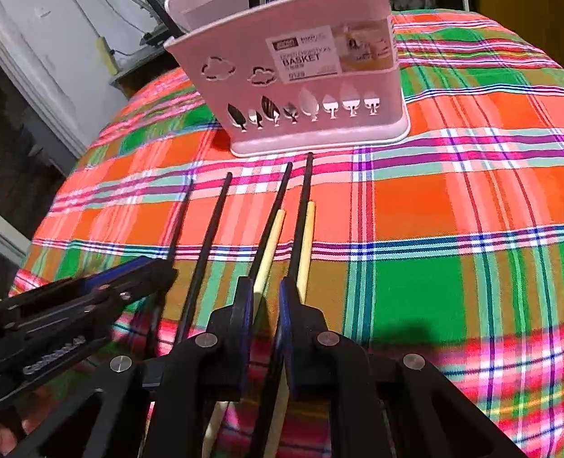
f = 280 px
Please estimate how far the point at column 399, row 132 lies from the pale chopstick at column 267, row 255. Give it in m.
0.121 m
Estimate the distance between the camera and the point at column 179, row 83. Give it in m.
0.420 m
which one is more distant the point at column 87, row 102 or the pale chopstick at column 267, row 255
the point at column 87, row 102
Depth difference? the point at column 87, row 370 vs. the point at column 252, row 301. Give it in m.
0.044 m
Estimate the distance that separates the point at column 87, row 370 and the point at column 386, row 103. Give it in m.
0.280 m
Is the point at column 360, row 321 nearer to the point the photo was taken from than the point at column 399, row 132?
yes
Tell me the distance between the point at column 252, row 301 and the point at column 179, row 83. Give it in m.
0.456 m
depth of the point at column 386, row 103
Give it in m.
0.155 m
